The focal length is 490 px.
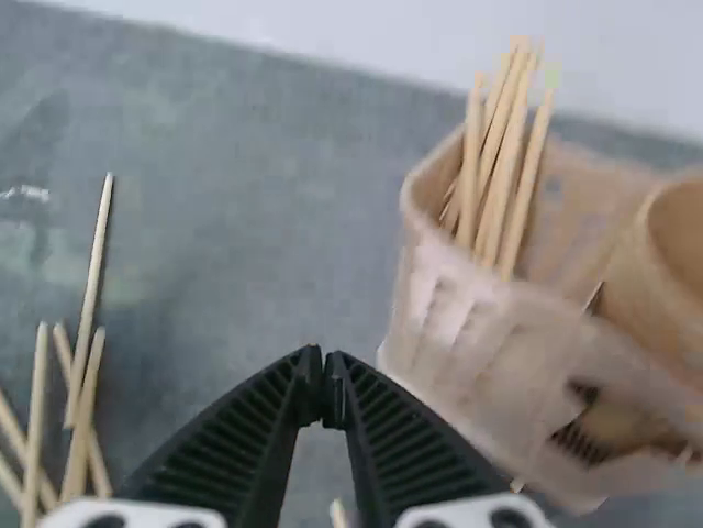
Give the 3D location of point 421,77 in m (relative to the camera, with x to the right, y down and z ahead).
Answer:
(0.055, -0.174, 0.463)

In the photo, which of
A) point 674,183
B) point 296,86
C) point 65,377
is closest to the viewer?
point 674,183

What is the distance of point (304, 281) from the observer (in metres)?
0.335

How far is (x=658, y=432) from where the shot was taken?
0.174m

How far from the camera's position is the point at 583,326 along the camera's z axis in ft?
0.496

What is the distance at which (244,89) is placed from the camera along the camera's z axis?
438mm

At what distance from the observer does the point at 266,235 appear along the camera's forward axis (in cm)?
35.4

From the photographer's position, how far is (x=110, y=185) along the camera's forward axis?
369 millimetres

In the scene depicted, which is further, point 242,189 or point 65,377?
point 242,189

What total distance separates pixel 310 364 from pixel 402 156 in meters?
0.307

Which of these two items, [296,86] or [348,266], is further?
[296,86]

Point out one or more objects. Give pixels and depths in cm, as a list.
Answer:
- cup (670, 254): 18.3 cm
- basket (473, 319): 19.3 cm

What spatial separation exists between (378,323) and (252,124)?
0.208 metres

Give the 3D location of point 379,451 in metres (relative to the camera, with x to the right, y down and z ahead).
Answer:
(0.003, 0.035, 0.092)

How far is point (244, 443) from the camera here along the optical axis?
9.2 cm

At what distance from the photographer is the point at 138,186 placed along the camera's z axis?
0.371 meters

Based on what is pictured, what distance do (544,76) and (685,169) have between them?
141 mm

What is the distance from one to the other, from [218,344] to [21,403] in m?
0.112
